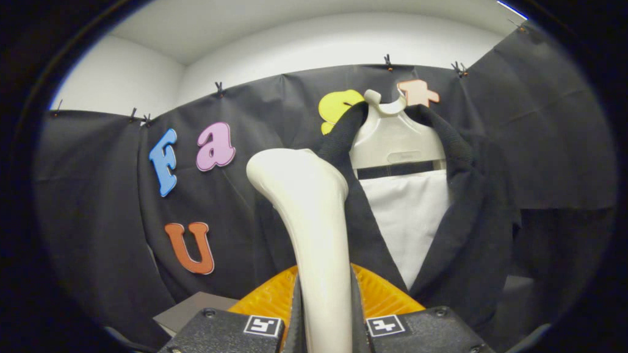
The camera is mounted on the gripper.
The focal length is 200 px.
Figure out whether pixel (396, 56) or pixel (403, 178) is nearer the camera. Closer: pixel (403, 178)
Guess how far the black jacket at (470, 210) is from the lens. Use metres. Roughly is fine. 0.19 m from the camera.
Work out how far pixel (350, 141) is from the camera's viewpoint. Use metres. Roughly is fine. About 0.26 m from the camera.
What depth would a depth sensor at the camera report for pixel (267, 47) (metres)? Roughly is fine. Pixel (267, 47) sits about 0.98 m away.
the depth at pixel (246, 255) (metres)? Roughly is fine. The camera is 0.71 m from pixel (246, 255).
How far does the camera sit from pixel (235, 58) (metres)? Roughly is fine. Its depth is about 1.03 m.
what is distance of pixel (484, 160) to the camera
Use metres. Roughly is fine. The depth is 0.21 m.
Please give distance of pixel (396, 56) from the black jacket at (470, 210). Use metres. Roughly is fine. It's about 0.96 m.
